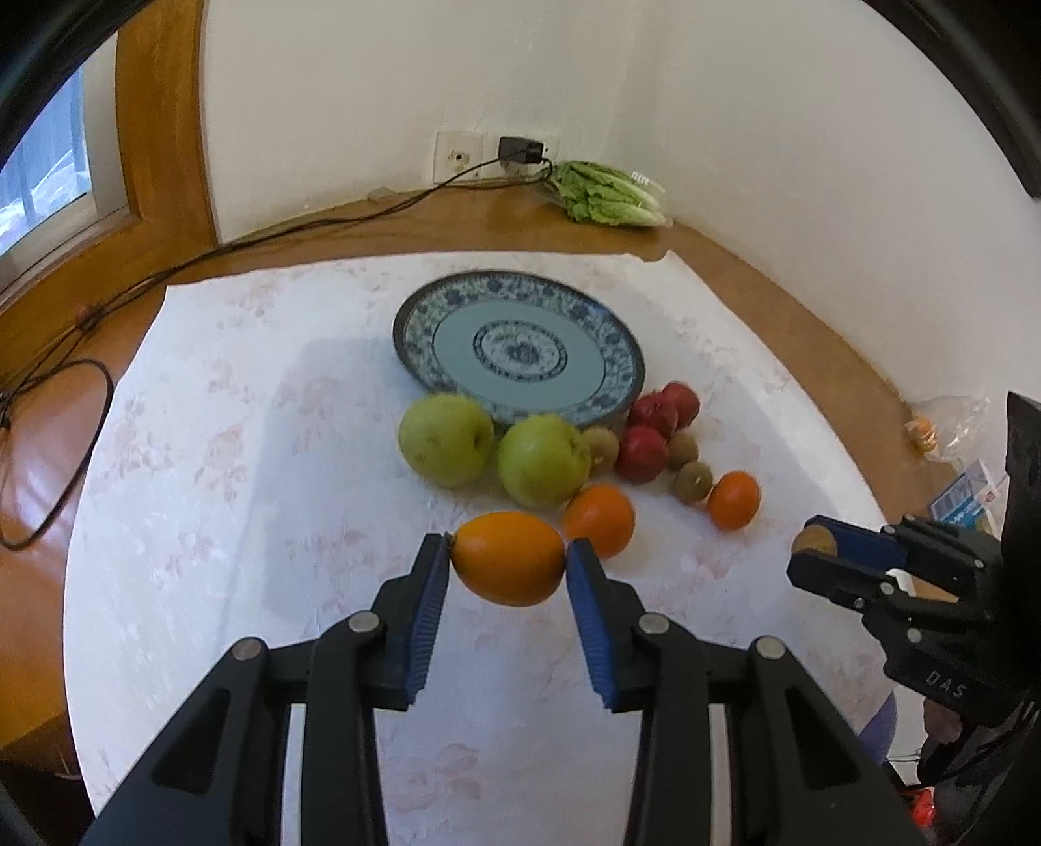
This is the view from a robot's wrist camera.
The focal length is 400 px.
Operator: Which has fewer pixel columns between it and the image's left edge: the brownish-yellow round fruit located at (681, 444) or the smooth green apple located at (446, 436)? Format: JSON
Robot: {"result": "the smooth green apple"}
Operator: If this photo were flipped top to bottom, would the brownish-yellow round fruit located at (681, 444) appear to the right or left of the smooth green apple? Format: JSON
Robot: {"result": "right"}
